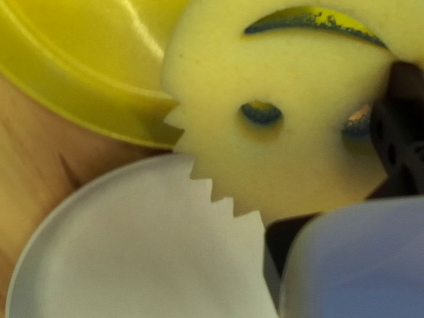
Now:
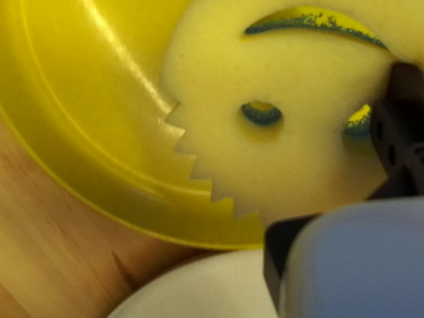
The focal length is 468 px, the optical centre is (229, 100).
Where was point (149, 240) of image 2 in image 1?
[97, 143]
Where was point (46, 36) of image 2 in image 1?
out of view
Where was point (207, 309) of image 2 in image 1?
[156, 219]
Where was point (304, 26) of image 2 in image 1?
moved
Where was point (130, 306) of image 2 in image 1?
[75, 210]
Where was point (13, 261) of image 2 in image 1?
out of view
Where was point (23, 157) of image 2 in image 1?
out of view
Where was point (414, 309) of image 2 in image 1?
on the gripper
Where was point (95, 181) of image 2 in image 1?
[35, 70]
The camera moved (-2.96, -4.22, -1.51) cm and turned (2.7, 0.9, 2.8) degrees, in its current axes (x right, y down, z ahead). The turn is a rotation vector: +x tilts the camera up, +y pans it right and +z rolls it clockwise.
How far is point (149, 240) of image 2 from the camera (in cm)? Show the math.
In image 1: (97, 143)
Lens distortion: small
Corrected for the turn = (97, 143) rotated by (-2.7, -0.9, -2.8) degrees = (91, 172)
Shift in y = 172 - 240 = -68 px
Pixels from centre = 172 - 100 = 72 px
Depth = (focal length × move down - pixels from centre × move ahead) / shift = (468 × (-4.22) - 72 × (-1.51)) / (-68) = (-1974.96 - (-108.72)) / (-68) = -1866.24 / (-68) = 27.4 cm
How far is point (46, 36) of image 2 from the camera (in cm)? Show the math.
In image 1: out of view, so can't triangulate
Depth by eye ≈ 24.0 cm
